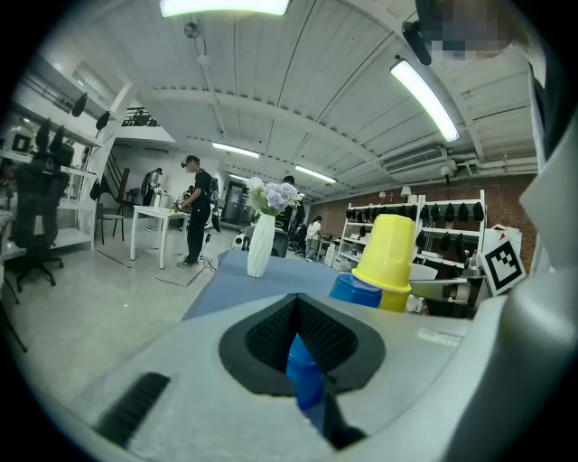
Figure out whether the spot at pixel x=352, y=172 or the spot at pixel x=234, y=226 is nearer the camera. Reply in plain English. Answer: When the spot at pixel x=234, y=226 and the spot at pixel x=352, y=172 are compared by distance to the camera, the closer is the spot at pixel x=352, y=172.
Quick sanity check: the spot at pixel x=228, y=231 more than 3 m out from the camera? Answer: Yes.
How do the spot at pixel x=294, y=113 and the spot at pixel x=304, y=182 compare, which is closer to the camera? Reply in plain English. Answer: Of the spot at pixel x=294, y=113 and the spot at pixel x=304, y=182, nearest the camera position is the spot at pixel x=294, y=113.
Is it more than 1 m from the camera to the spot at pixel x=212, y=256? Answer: Yes.
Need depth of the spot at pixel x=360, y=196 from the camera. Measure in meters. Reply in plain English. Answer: Relative to the camera, the spot at pixel x=360, y=196 sits at a depth of 4.2 m.
